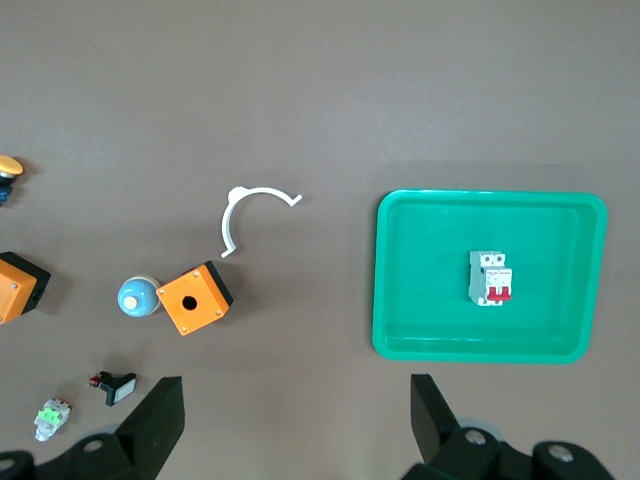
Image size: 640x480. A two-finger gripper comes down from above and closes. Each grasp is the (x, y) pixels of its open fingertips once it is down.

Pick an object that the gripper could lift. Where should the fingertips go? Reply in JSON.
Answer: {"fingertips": [[462, 275], [510, 301]]}

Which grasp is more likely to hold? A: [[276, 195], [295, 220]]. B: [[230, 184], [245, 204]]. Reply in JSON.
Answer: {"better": "B", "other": "finger_hits_object"}

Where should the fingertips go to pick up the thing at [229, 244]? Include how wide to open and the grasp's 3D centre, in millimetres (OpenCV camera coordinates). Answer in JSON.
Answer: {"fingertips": [[229, 184], [245, 205]], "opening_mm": 39, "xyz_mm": [-128, -70, 581]}

